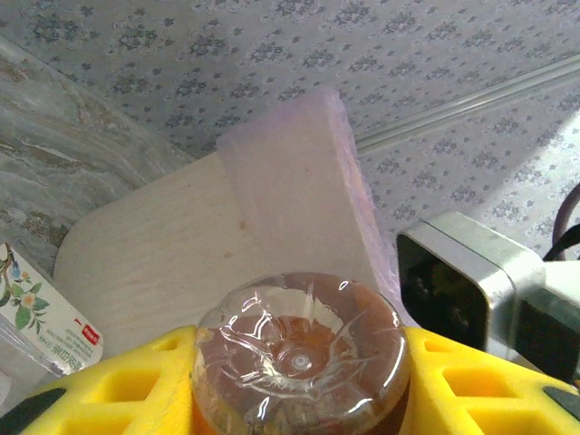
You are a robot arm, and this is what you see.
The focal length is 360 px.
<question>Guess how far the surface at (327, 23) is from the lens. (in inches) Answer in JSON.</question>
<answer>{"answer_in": 19.3}</answer>
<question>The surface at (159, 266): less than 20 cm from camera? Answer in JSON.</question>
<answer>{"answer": false}</answer>
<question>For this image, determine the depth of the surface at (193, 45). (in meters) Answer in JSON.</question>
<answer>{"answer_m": 0.471}</answer>
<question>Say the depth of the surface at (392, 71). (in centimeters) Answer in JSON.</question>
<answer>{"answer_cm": 63.4}</answer>
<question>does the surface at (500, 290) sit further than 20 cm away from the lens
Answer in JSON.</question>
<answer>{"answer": false}</answer>
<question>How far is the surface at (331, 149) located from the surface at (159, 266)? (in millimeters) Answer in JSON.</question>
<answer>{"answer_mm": 171}</answer>
